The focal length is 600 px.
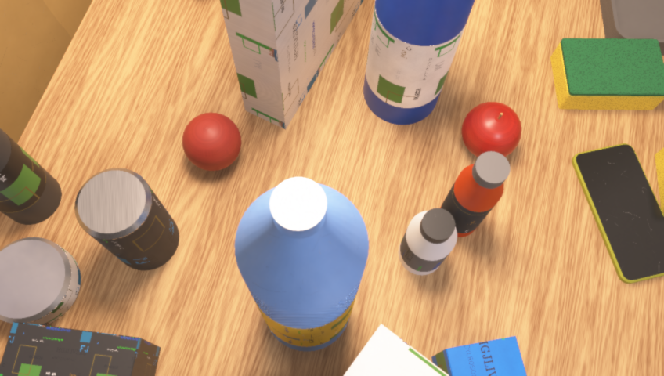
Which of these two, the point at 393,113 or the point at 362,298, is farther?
the point at 393,113

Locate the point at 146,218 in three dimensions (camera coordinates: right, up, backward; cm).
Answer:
(-16.0, -2.6, -51.9)

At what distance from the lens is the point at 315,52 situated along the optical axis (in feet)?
2.147

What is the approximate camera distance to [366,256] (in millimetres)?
391

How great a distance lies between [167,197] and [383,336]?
0.337 meters

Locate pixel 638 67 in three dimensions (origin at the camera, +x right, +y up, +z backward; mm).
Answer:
(346, 135, -678)

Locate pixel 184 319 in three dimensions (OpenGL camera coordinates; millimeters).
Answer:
(-148, -132, -604)

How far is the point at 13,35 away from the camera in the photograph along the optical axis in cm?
86.1

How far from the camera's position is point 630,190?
25.84 inches

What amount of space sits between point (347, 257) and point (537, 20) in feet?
1.685

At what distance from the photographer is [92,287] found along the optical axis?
0.613m

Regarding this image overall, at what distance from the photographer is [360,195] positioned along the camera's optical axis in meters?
0.656

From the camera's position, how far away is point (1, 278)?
57.9 centimetres

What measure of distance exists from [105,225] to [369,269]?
265mm

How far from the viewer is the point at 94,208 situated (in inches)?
20.31

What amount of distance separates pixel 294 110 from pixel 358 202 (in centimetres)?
12.8

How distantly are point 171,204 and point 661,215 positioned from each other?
527mm

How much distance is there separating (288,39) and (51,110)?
31.4 cm

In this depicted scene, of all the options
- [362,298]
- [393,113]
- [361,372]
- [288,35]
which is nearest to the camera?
[361,372]

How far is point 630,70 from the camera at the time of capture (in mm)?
676

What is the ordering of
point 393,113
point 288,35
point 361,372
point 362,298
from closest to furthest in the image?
point 361,372 < point 288,35 < point 362,298 < point 393,113

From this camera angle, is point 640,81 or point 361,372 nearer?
point 361,372
